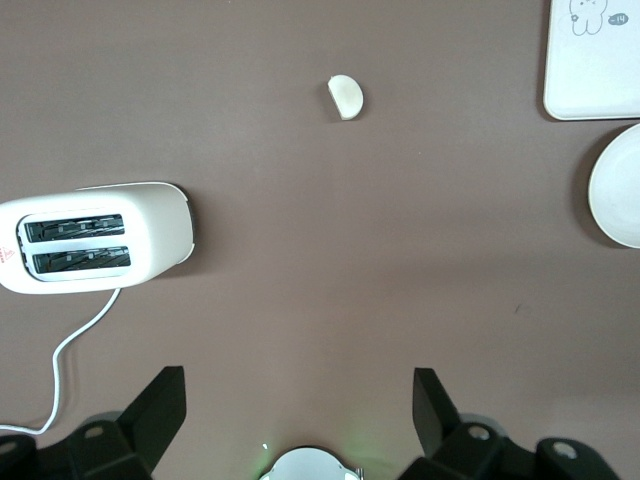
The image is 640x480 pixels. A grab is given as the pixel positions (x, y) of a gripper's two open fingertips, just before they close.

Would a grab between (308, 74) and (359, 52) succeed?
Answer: No

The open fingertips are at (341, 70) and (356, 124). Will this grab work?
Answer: Yes

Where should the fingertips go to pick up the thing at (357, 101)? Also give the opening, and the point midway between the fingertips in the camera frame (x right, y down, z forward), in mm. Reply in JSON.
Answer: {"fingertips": [[329, 105], [365, 87]], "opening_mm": 61, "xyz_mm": [37, -225, 590]}

